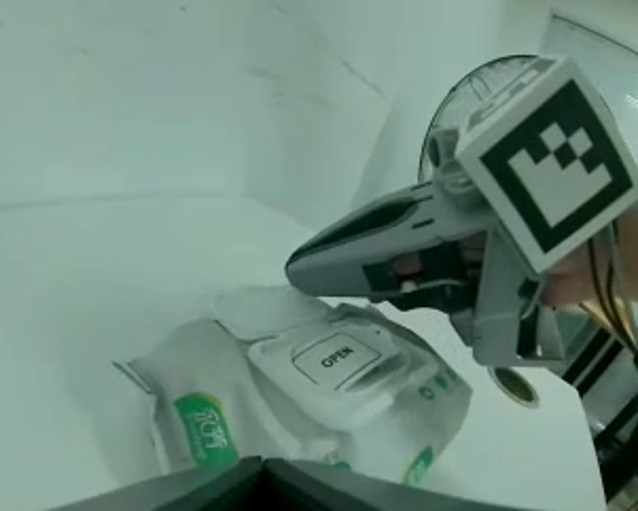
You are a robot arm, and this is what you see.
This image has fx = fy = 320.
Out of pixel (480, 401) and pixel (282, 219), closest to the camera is pixel (480, 401).
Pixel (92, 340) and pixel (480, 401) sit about thirty-one centimetres from each other.
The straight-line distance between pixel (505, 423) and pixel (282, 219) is forty-one centimetres.
